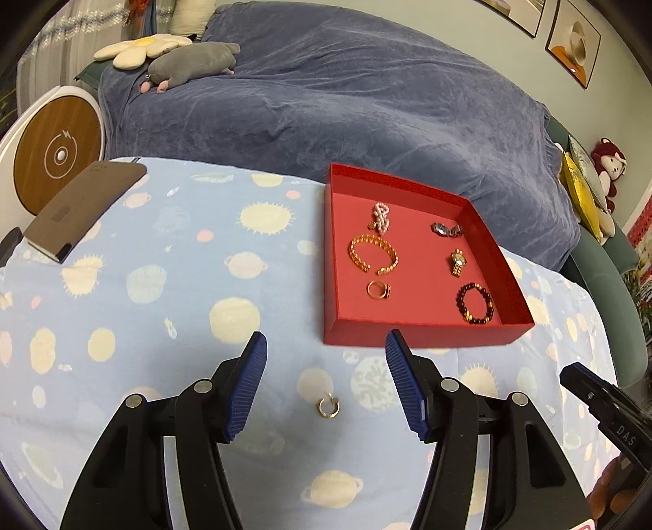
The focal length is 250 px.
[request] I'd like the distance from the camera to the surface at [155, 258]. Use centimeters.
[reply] Estimated at 22.2 centimeters.
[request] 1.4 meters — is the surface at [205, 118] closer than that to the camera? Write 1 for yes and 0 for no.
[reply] 1
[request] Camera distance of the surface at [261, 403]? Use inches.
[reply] Maybe 6.6 inches.
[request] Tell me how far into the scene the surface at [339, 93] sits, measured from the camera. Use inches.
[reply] It's 32.8 inches away.
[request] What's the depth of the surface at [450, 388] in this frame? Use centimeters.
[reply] It's about 7.1 centimeters away.
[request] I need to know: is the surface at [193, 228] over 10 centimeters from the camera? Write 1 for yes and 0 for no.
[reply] 1
